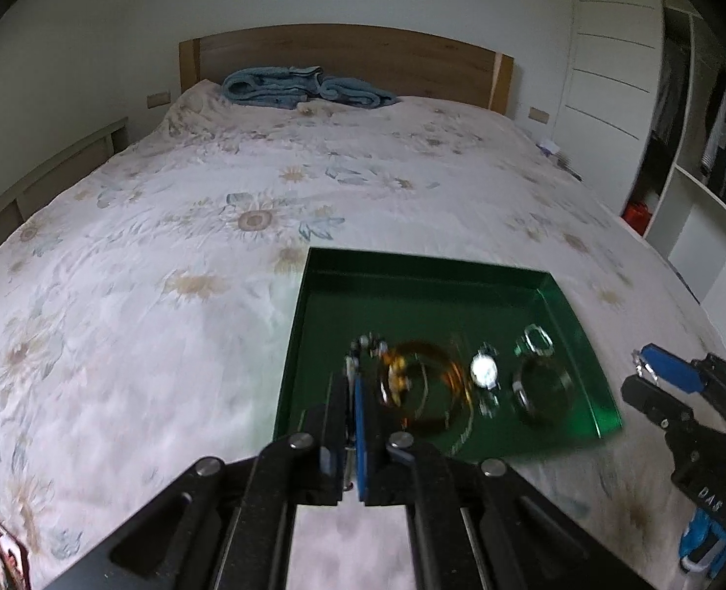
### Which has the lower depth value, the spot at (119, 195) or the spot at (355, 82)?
The spot at (119, 195)

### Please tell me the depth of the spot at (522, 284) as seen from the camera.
34.1 centimeters

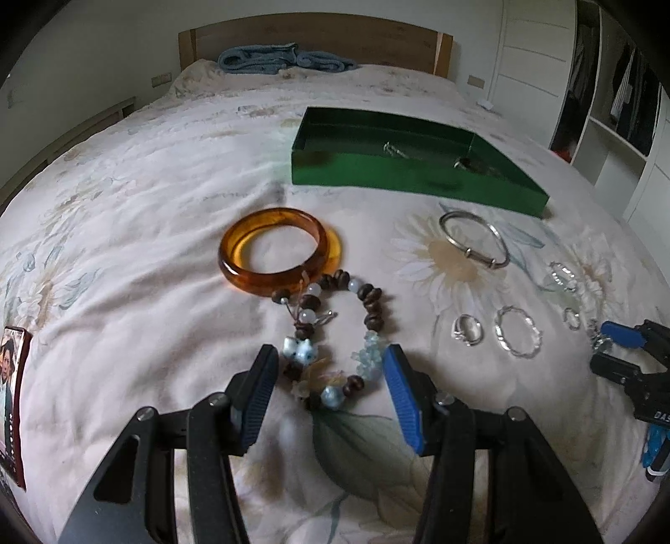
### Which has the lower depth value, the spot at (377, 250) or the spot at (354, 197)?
The spot at (377, 250)

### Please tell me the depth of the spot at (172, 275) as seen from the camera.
14.8 centimeters

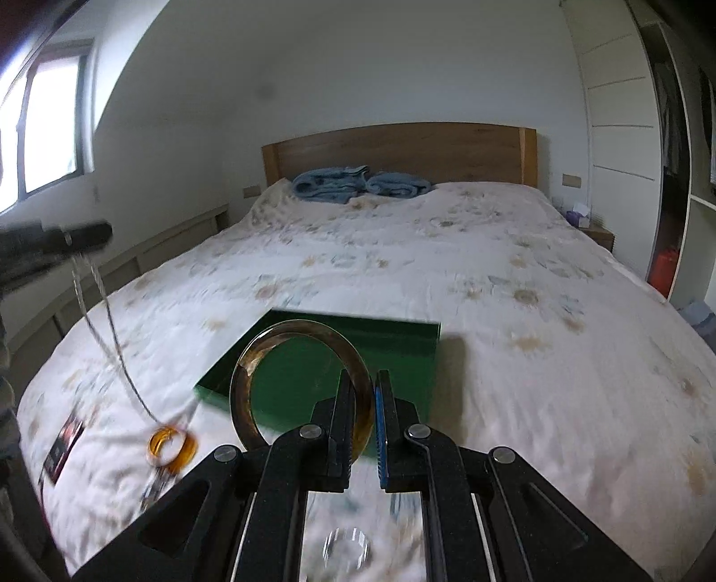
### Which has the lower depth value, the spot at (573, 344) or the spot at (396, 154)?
The spot at (573, 344)

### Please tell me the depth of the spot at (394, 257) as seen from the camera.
73.3 centimeters

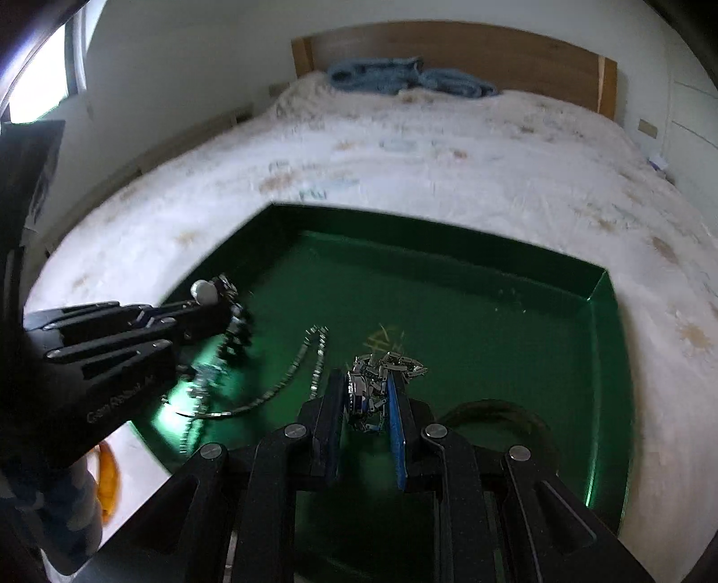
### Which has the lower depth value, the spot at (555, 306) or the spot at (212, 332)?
The spot at (212, 332)

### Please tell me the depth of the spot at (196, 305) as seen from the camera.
13.7 centimeters

